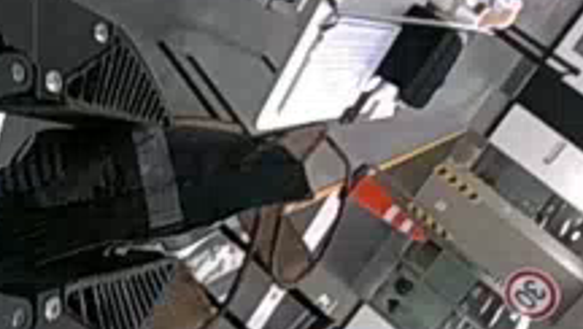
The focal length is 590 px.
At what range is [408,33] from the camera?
1417mm

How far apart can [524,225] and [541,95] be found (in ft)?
8.88

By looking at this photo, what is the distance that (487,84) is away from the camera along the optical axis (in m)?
7.47

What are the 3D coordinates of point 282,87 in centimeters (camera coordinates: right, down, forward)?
(-1.5, -14.9, 116.0)

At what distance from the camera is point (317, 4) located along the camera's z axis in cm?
107.3

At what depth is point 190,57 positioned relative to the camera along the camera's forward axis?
2095 millimetres

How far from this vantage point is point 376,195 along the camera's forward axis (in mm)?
4972

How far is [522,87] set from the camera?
9467 mm

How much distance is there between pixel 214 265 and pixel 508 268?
5.22m

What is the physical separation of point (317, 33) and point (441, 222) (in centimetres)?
736.0

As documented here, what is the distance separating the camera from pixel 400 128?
18.040 ft

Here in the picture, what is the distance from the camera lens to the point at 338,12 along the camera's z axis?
1080mm

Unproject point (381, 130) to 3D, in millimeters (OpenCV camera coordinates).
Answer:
(796, -292, 5063)

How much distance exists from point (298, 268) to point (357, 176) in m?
2.81

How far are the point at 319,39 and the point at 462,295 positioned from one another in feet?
31.47

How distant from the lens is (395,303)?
34.479 ft

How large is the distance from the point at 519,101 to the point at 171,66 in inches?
339.66

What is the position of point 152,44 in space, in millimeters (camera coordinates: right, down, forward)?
(-436, -382, 1952)
